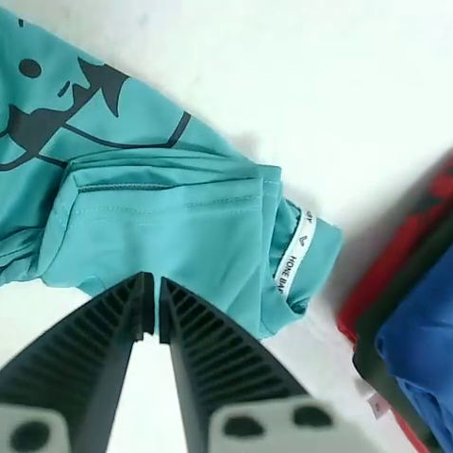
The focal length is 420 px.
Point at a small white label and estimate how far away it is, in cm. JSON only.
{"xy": [298, 250], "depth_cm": 23.8}
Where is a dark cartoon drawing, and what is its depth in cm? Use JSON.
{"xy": [26, 103], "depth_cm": 21.9}
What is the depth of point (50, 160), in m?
0.226
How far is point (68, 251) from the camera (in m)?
0.228
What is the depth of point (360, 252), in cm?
26.3
